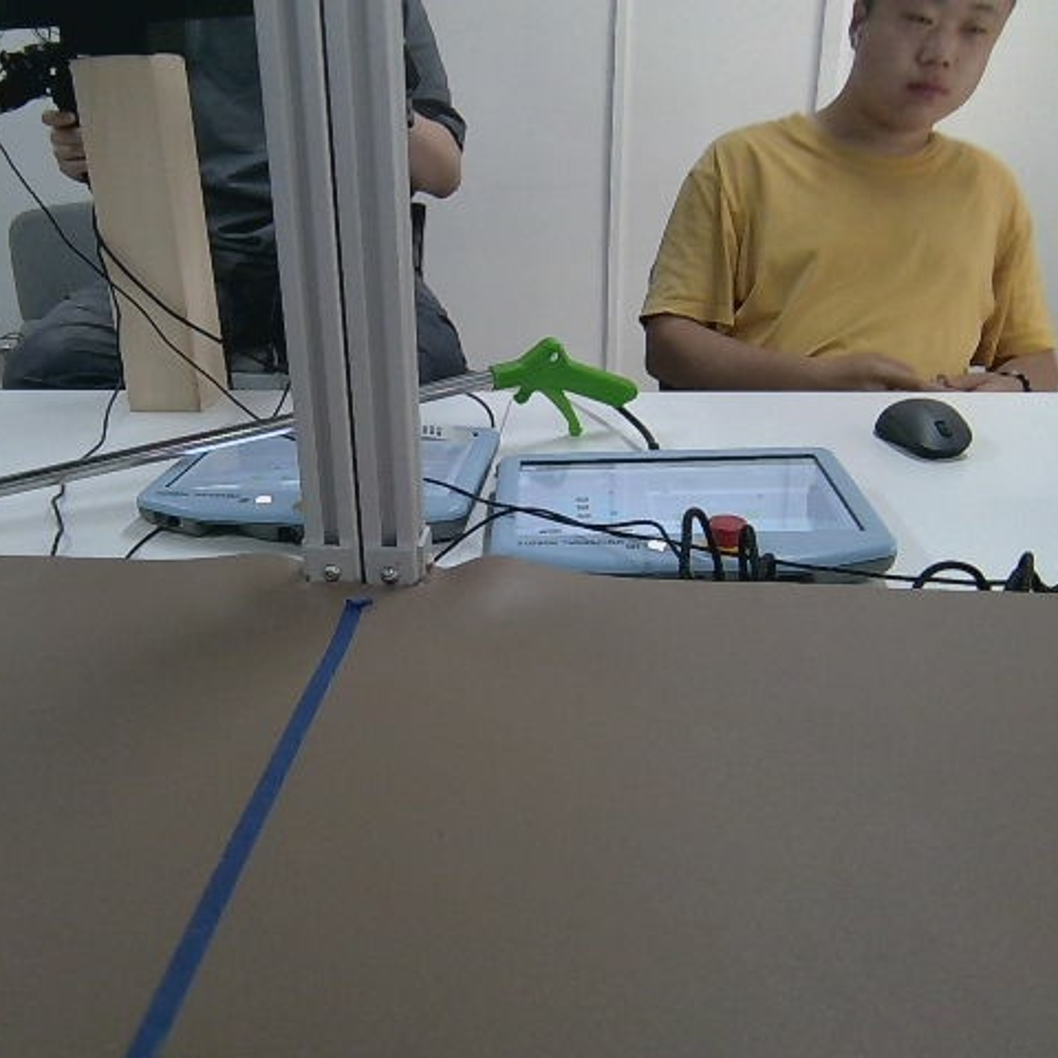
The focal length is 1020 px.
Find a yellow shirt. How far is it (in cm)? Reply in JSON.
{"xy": [810, 247], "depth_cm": 140.8}
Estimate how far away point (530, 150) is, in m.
2.257
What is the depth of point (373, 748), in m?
0.434
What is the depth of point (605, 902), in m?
0.349
